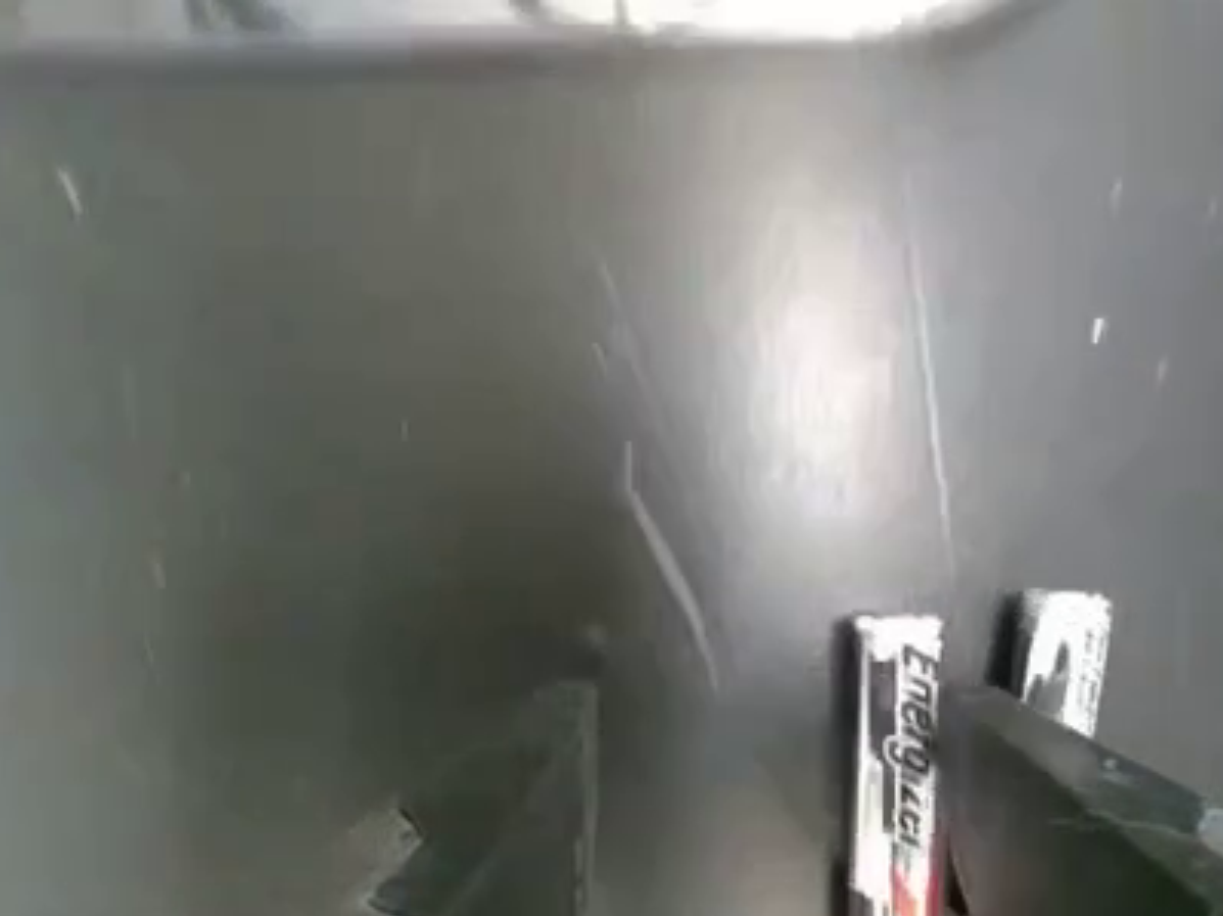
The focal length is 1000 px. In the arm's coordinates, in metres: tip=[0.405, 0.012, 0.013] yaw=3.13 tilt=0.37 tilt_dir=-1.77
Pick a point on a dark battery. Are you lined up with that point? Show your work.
Dark battery: pixel (896, 804)
Spot straight below the gripper: (757, 723)
Offset right in the picture ~ 0.015 m
Offset up in the picture ~ -0.009 m
Picture right, in the arm's axes = (cos(yaw), sin(yaw)) = (cos(3.13), sin(3.13)) = (-1.000, 0.012)
Picture up, in the arm's axes = (-sin(yaw), cos(yaw)) = (-0.012, -1.000)
Move = offset right * picture right + offset up * picture up = 0.015 * (-1.000, 0.012) + (-0.009) * (-0.012, -1.000) = (-0.015, 0.009) m
Target = tip + move = (0.405, 0.012) + (-0.015, 0.009) = (0.390, 0.021) m
Distance to move = sqrt((-0.015)**2 + 0.009**2) = 0.017 m
Lined up (within 0.02 m)? 0.017 < 0.02, so yes
